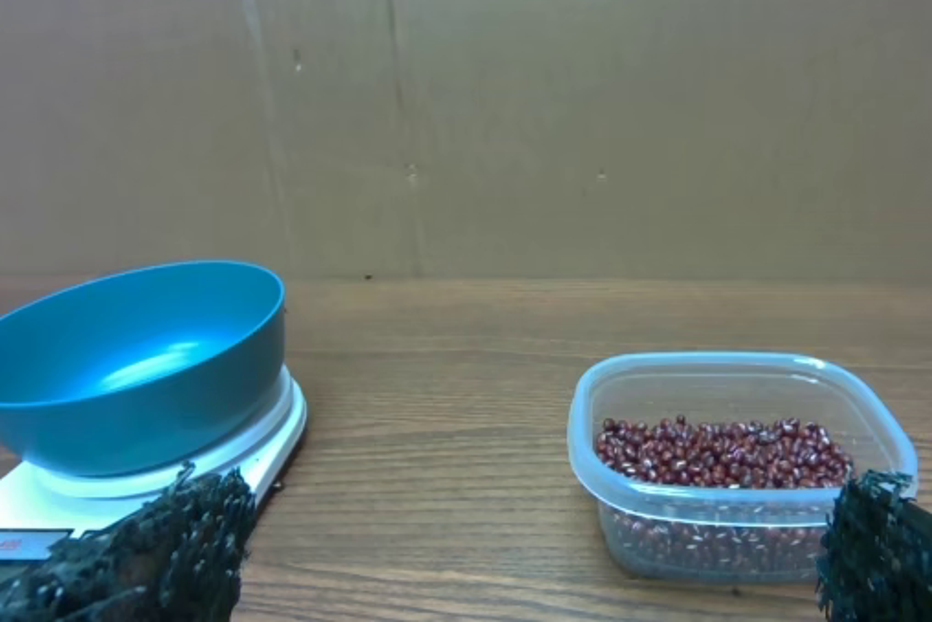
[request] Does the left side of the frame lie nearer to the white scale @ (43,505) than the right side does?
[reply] yes
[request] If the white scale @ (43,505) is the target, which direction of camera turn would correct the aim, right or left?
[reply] left
